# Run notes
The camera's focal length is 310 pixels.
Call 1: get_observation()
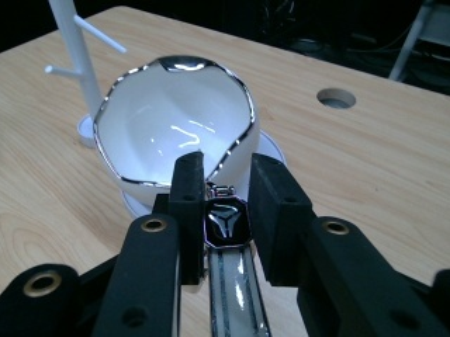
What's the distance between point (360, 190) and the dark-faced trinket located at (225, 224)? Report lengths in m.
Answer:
0.248 m
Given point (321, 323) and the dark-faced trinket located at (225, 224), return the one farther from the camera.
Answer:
the dark-faced trinket located at (225, 224)
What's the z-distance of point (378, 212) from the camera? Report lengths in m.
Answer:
0.290 m
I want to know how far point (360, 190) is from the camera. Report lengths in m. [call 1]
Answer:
0.308 m
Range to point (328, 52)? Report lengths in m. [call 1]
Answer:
1.896 m
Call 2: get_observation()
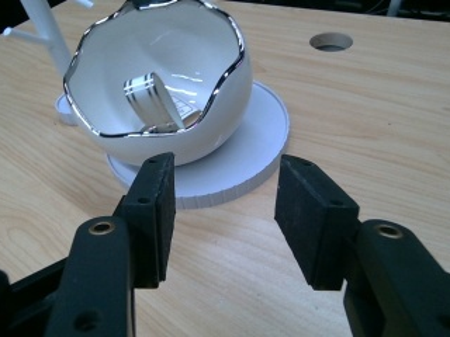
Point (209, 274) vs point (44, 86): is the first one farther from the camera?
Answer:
nope
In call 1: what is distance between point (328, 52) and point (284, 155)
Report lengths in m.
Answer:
1.789 m
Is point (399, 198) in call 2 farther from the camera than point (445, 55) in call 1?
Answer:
nope
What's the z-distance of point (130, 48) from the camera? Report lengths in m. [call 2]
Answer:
0.250 m
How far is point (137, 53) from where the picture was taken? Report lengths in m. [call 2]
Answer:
0.255 m
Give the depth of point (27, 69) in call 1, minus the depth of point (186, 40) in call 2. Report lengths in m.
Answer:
0.229 m
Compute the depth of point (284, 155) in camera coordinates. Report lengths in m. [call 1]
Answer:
0.341 m
